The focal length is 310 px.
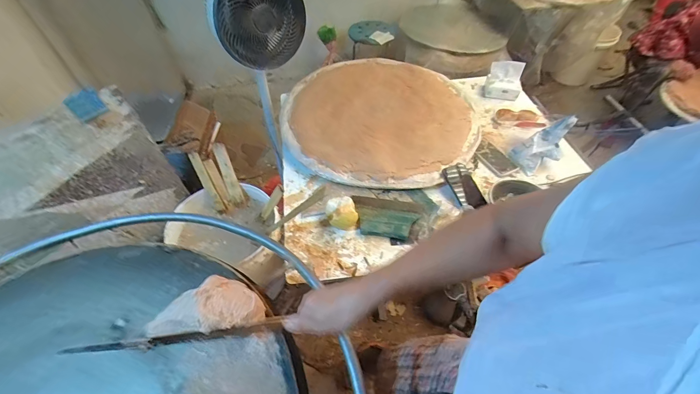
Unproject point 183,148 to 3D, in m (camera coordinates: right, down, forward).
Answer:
(-0.609, -0.179, 1.145)

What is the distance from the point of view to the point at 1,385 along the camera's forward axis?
43.5cm

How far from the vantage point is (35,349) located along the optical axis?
1.526 ft

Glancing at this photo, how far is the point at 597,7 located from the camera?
66.92 inches

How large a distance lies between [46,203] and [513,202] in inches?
39.04

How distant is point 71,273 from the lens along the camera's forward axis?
21.32 inches

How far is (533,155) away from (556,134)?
0.287 ft

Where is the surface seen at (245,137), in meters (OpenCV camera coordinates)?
(-0.713, -0.405, 2.125)

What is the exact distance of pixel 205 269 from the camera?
54.9 centimetres

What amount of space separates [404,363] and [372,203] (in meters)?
0.401

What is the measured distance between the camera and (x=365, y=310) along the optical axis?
398mm

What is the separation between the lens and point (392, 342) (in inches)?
50.80

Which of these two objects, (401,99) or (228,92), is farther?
(228,92)

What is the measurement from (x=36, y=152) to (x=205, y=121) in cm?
76.1

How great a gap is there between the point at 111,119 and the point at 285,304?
2.317 feet

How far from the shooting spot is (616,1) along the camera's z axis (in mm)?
1728

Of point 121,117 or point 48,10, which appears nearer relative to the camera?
point 121,117

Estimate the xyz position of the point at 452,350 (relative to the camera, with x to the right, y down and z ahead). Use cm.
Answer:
(17.5, 26.2, 53.2)

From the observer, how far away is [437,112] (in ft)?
3.442

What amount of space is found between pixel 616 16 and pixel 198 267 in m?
2.500

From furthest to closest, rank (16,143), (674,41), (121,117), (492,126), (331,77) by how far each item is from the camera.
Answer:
(674,41) > (331,77) > (492,126) > (121,117) > (16,143)

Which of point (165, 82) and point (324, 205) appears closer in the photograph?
point (324, 205)

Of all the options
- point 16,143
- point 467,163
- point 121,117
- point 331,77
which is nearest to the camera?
point 16,143
